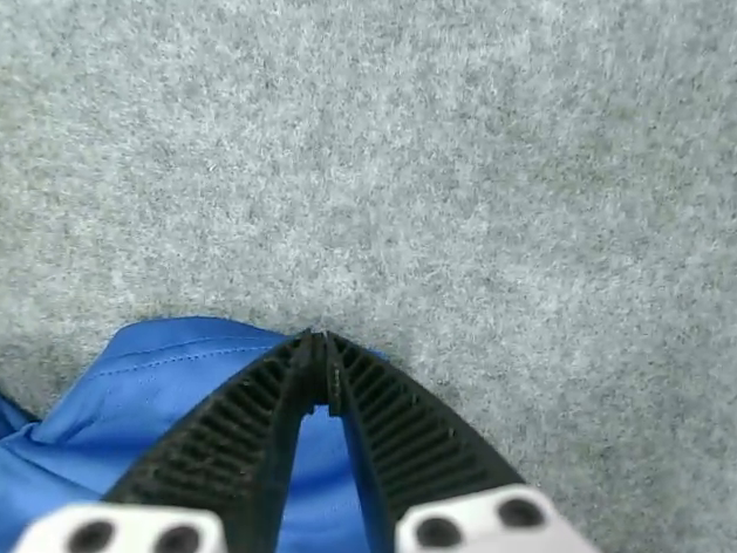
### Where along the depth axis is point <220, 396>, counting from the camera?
I'd say 10.4 cm.

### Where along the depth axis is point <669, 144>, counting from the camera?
I'd say 17.6 cm.

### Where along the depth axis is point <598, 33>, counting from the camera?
I'd say 16.8 cm.

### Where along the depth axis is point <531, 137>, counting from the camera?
I'd say 17.7 cm.

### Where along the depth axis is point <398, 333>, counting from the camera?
I'd say 19.5 cm.

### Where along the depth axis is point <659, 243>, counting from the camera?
I'd say 18.5 cm.

